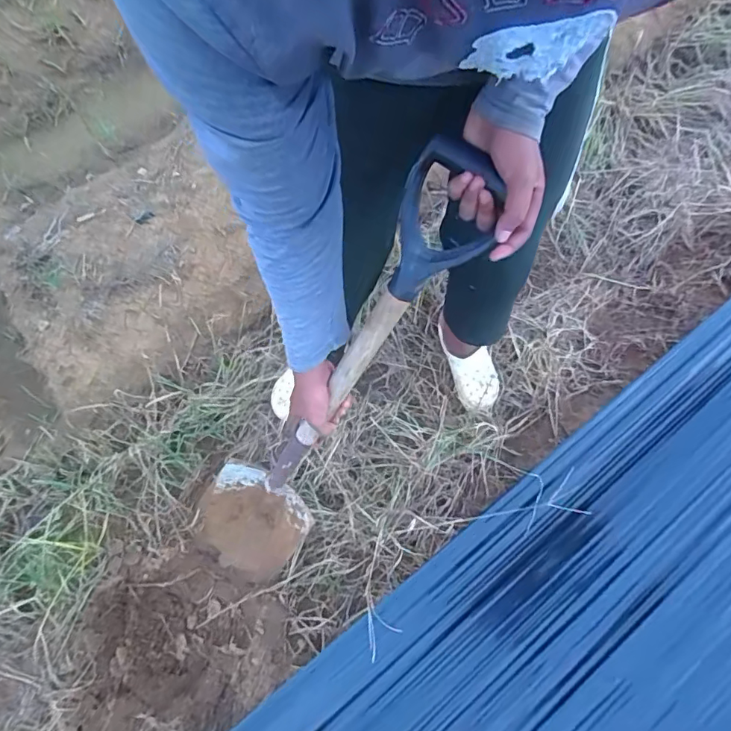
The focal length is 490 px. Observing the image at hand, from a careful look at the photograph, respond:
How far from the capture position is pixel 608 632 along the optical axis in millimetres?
853

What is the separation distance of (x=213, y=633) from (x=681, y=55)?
6.947 feet

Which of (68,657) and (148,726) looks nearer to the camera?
(148,726)

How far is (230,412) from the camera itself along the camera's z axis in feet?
4.00

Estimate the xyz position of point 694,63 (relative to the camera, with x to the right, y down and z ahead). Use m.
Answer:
(1.041, -0.956, 1.557)

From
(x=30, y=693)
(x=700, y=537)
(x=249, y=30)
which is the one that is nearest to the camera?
(x=249, y=30)

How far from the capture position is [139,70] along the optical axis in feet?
5.89

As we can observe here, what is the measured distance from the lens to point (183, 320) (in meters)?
1.25

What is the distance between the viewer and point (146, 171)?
1.40 meters

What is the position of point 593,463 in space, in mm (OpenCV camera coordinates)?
(462, 199, 995)

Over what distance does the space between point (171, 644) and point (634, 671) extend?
0.94 metres

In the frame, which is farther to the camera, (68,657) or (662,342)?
(662,342)

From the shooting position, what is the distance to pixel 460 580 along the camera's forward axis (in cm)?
94.9

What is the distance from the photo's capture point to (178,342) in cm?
123.8

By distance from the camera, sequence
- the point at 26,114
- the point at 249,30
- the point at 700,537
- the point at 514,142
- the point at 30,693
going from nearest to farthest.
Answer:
the point at 249,30
the point at 514,142
the point at 700,537
the point at 30,693
the point at 26,114

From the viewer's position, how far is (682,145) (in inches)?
57.20

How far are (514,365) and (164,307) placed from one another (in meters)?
0.89

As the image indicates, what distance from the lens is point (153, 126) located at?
1.66 metres

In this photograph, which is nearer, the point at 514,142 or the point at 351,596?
the point at 514,142

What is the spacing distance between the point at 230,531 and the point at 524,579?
1.952ft

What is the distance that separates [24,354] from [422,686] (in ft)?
3.87

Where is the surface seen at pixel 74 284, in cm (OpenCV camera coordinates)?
(-73.6, -20.5, 124.2)

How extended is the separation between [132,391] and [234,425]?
25.6 cm
